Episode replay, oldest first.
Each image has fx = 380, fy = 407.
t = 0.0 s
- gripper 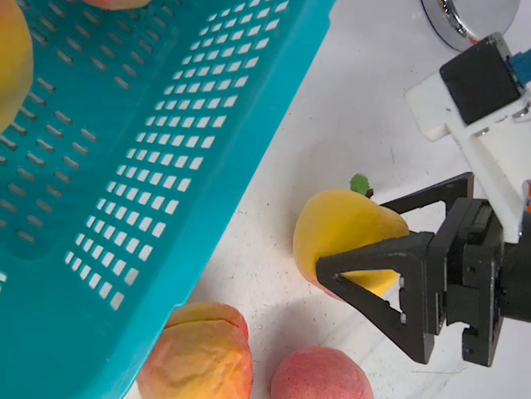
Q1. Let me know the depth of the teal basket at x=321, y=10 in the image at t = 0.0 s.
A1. 17.9 cm.

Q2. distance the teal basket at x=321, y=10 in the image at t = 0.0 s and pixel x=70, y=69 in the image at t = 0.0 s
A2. 13.9 cm.

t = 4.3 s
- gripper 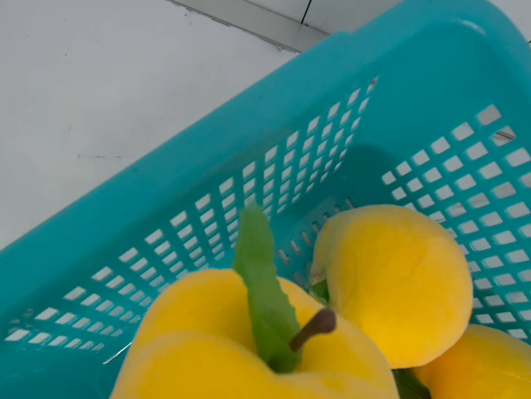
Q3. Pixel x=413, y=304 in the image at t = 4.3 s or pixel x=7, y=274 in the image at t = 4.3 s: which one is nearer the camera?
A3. Pixel x=7, y=274 in the image at t = 4.3 s.

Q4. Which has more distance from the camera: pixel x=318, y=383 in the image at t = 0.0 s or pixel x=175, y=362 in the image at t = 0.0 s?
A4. Pixel x=318, y=383 in the image at t = 0.0 s.

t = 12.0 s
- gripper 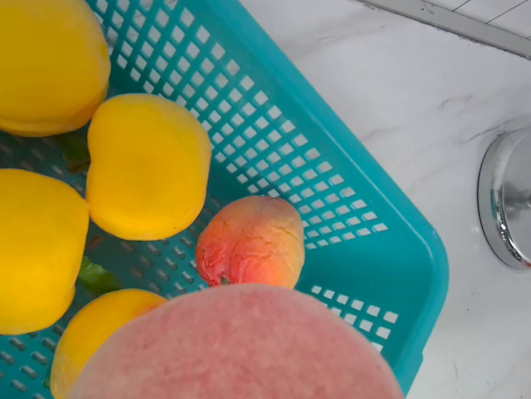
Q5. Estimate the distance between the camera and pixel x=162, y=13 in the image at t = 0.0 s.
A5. 24.0 cm.

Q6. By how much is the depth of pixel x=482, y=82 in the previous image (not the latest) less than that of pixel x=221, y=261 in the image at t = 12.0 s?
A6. 5.8 cm.

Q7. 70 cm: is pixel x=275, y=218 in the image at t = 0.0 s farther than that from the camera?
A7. No.

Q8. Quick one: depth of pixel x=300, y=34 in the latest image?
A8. 32.8 cm.

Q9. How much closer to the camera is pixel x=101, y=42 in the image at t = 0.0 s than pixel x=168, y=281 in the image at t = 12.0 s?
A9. 4.0 cm.

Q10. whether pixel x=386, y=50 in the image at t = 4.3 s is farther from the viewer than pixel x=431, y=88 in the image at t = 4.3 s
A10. No.

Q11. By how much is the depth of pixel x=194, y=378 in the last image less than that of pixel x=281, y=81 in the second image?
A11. 7.1 cm.

